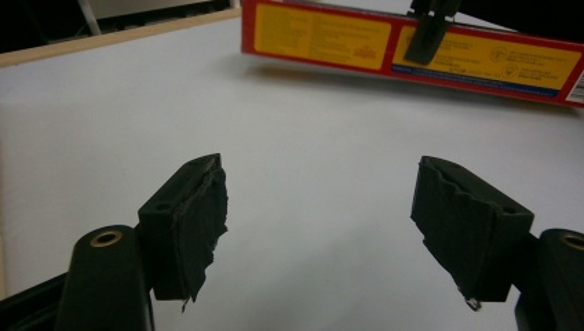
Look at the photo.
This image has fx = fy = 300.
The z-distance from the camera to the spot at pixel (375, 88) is 322 millimetres.
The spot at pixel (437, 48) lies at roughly 265 millimetres from the camera.
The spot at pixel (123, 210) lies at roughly 200 millimetres from the camera.
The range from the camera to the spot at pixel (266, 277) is 171 millimetres.
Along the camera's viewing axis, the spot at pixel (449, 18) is 251 millimetres out.
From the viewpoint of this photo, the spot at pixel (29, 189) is 210 millimetres away.
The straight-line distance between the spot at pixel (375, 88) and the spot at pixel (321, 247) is 203 millimetres.
